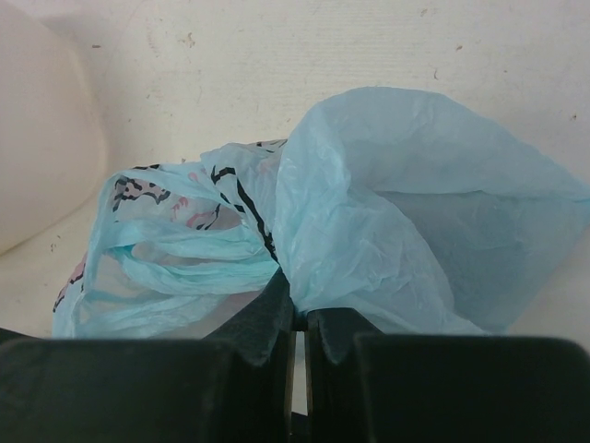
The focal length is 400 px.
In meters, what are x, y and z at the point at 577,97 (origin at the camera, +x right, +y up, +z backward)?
(0.219, 0.096, -0.299)

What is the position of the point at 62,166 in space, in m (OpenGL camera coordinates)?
(-0.226, 0.053, -0.393)

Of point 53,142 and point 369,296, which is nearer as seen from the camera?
point 369,296

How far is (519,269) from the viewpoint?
28.8 centimetres

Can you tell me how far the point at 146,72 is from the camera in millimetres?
439

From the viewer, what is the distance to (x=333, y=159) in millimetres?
118

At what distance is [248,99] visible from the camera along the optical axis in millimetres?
395

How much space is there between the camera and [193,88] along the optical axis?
0.42 meters

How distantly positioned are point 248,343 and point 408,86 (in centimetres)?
32.0

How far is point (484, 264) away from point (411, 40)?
0.20 m

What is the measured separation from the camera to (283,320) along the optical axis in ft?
0.29

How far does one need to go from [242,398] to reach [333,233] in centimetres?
7.1

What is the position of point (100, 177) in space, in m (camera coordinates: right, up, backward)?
(-0.217, 0.049, -0.452)

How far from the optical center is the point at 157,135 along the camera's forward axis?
1.413 ft

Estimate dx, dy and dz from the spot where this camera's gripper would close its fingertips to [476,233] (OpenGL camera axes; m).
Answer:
(0.121, 0.010, -0.118)

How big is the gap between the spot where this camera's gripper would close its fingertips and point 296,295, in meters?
0.04

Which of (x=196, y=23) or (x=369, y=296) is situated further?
(x=196, y=23)

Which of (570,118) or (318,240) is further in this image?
(570,118)

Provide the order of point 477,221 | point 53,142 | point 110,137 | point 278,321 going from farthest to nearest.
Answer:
point 110,137 > point 53,142 > point 477,221 > point 278,321

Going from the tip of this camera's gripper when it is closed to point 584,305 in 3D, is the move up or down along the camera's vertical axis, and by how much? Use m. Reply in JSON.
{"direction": "down", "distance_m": 0.045}

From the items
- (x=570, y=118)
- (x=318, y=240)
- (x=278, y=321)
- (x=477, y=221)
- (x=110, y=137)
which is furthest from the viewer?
(x=110, y=137)

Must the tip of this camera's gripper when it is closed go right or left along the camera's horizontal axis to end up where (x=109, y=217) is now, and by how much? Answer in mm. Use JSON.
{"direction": "left", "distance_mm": 92}

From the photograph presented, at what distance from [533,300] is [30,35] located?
0.52 metres

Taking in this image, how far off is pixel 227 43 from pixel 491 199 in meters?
0.30

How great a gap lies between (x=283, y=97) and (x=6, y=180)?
249 mm

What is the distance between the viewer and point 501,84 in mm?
318

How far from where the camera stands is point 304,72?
1.235 feet
